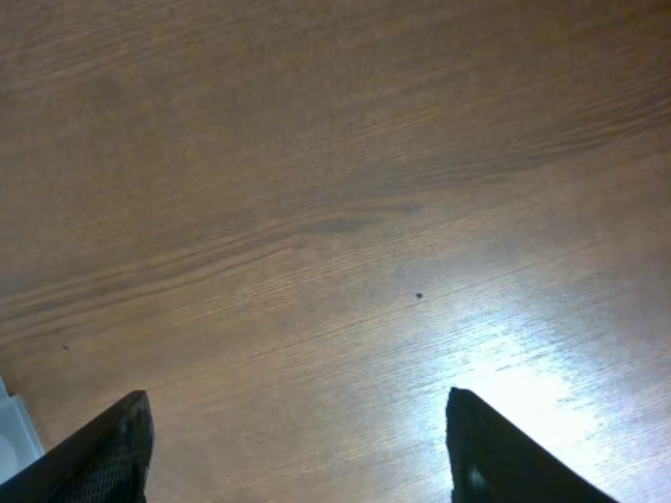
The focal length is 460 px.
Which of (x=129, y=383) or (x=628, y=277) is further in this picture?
(x=628, y=277)

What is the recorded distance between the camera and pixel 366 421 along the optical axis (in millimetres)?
375

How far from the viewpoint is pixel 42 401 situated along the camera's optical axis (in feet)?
1.08

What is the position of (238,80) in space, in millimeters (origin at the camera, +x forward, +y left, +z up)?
(338, 74, 130)

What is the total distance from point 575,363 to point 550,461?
1.242 ft

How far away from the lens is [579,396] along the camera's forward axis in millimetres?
405

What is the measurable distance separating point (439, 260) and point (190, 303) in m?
0.20

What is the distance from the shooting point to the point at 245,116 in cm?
34.0

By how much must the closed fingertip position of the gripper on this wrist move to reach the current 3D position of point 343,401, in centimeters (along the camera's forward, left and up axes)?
(27.6, -1.5, -8.7)

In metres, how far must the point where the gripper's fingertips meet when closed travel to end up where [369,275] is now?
0.28

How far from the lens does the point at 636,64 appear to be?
1.278 ft

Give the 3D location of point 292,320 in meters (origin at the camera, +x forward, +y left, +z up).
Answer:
(0.359, 0.035, -0.055)

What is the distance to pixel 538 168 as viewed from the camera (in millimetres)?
383

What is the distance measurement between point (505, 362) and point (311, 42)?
30.1cm

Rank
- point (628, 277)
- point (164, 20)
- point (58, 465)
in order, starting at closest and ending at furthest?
point (58, 465)
point (164, 20)
point (628, 277)

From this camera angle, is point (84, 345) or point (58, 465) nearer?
point (58, 465)

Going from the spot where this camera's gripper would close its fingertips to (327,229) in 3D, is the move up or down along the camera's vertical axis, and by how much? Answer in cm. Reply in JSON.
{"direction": "up", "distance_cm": 5.2}

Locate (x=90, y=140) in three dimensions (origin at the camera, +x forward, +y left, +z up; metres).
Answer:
(0.322, 0.184, 0.084)

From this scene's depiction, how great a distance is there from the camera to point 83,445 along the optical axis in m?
0.07

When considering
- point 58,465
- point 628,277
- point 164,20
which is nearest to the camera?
point 58,465

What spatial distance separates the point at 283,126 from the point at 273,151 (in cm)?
2.1

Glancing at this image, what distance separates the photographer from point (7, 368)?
325 mm

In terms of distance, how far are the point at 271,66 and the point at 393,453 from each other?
12.81 inches

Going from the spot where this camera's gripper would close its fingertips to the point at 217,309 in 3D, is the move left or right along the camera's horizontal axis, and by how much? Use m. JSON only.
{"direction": "left", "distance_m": 0.083}

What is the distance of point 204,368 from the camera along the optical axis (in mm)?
350

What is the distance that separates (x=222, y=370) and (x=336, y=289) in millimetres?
110
